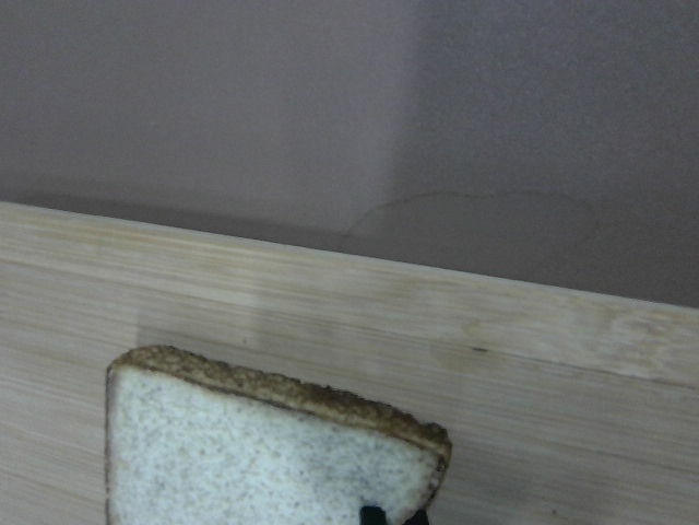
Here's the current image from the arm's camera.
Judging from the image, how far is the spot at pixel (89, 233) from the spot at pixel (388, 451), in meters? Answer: 0.124 m
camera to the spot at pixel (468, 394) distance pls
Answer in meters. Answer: 0.145 m
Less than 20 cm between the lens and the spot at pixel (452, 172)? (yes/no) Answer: Yes
